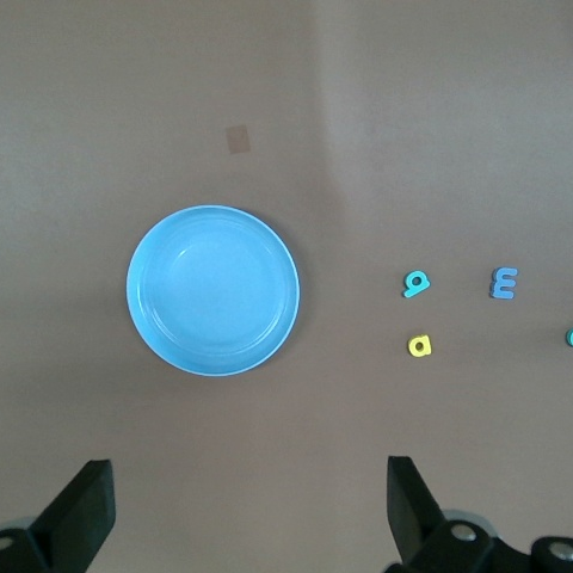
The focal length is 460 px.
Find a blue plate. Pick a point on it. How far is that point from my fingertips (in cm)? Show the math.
Where the fingertips would meet: pixel (252, 466), depth ≈ 16.4 cm
Blue plate: pixel (213, 281), depth ≈ 54.7 cm
Forward = object depth - fingertip depth = 54.7 - 16.4 = 38.3 cm
Right of the fingertips ≈ -7.1 cm
Down from the fingertips ≈ -7.5 cm
Total distance = √(forward² + right² + down²) = √(38.3² + (-7.1)² + (-7.5)²) = 39.7 cm
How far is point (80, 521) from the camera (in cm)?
12.6
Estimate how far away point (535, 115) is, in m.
0.509
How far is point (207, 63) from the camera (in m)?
0.507
